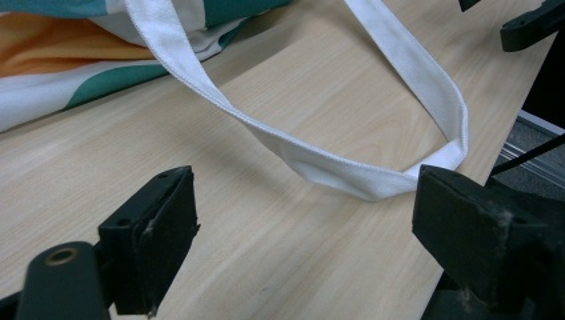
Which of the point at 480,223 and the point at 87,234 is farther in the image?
the point at 87,234

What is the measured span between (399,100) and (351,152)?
75 millimetres

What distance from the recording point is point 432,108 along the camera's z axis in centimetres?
22.0

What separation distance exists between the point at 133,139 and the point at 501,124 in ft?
0.870

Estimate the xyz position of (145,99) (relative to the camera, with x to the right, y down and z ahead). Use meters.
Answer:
(-0.092, -0.041, 0.194)

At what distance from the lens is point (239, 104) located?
0.660 ft

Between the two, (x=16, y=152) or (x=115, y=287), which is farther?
(x=16, y=152)

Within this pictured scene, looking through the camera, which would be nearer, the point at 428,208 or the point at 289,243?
the point at 428,208

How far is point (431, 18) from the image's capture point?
1.070 ft

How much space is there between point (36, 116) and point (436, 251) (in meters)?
0.218

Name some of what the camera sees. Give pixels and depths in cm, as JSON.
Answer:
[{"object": "strap", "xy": [372, 180], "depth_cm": 15.4}]

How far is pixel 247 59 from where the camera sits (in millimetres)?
235

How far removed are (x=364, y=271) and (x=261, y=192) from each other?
66 mm

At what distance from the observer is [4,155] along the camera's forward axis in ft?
0.514

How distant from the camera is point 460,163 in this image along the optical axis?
192 millimetres

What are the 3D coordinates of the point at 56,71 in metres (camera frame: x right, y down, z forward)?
(-0.155, -0.061, 0.197)

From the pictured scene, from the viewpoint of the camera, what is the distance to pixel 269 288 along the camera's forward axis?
0.131 metres

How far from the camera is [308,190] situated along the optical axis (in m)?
0.166
